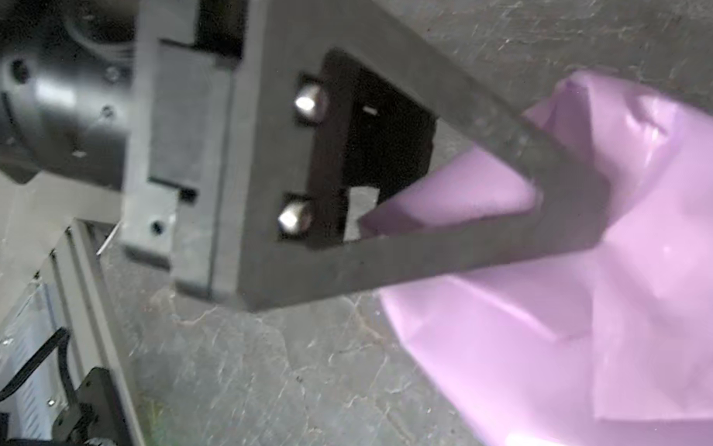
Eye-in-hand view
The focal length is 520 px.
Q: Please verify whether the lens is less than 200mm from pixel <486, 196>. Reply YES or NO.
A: YES
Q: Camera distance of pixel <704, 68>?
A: 231mm
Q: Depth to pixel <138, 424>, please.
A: 436mm
